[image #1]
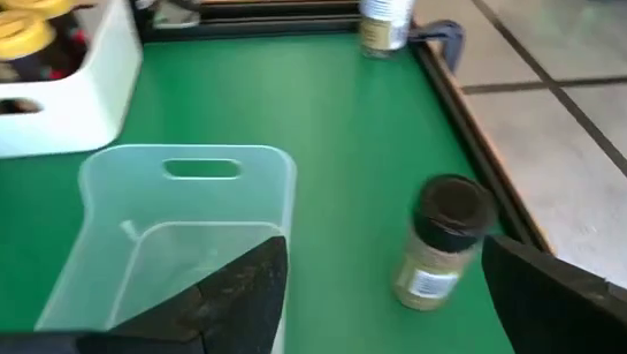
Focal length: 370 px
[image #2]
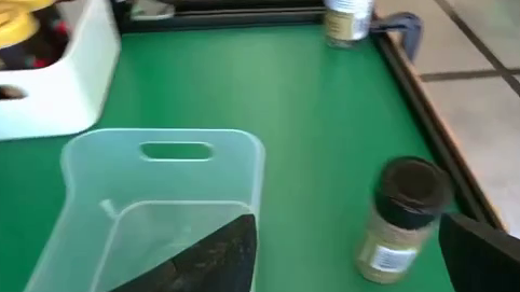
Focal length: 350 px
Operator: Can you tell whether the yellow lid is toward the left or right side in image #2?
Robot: Left
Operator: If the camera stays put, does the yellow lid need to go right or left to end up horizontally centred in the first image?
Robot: Right
